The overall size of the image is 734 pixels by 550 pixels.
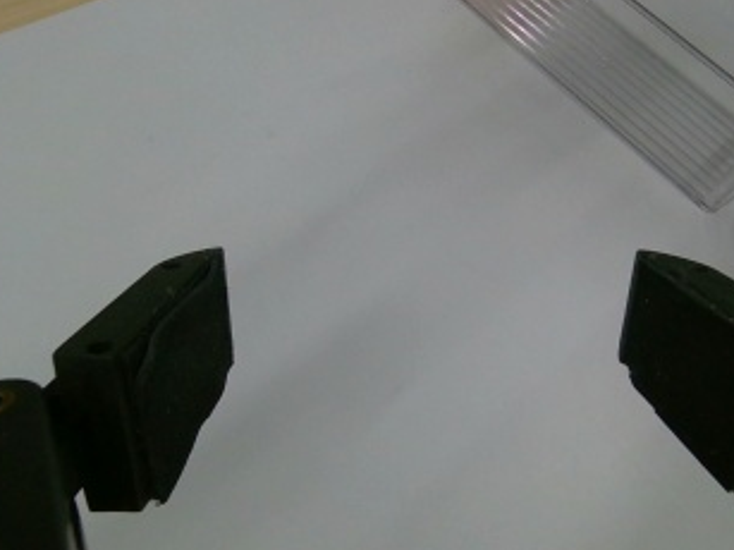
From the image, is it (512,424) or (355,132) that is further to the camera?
(355,132)

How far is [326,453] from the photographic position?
22.9cm

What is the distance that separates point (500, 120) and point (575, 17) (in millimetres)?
129

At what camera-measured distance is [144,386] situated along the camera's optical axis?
2.83 inches

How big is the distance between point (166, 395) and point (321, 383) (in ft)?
0.552

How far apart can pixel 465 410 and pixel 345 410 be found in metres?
0.057

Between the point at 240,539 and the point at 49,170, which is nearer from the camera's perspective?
the point at 240,539

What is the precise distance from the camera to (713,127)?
1.159 feet

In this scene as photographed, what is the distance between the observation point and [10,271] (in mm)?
245

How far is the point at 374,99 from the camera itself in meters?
0.322

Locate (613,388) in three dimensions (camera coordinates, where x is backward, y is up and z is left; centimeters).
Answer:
(-26.0, -5.9, -12.8)

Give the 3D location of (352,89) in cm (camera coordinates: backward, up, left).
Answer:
(-32.3, 11.5, 0.8)

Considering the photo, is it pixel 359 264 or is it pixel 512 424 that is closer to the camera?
pixel 512 424

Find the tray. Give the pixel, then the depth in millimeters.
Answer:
(701,101), 363 millimeters

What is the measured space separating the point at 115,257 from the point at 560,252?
0.772 ft

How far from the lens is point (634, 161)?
0.331 metres

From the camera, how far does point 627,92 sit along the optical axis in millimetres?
356

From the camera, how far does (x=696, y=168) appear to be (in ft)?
1.095
